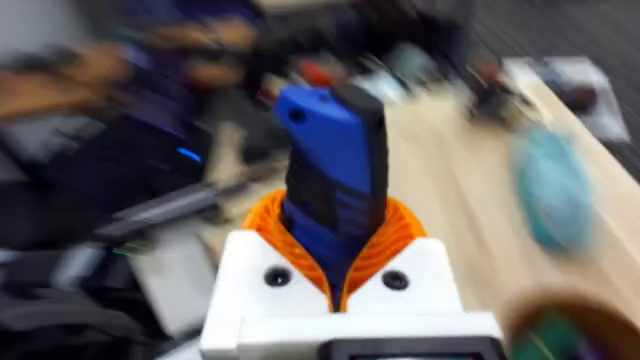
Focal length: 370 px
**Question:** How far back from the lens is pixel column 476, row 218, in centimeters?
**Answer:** The camera sees pixel column 476, row 218 at a depth of 61.2 centimeters.

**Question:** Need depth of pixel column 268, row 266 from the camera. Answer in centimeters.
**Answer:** Measured from the camera, pixel column 268, row 266 is 13.3 centimeters away.

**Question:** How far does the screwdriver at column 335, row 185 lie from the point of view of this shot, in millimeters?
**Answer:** The range from the camera to the screwdriver at column 335, row 185 is 161 millimeters.

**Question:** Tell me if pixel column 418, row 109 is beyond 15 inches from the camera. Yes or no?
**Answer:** Yes

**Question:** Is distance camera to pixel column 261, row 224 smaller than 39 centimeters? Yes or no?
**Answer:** Yes

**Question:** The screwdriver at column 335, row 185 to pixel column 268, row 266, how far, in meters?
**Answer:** The straight-line distance between the screwdriver at column 335, row 185 and pixel column 268, row 266 is 0.047 meters.

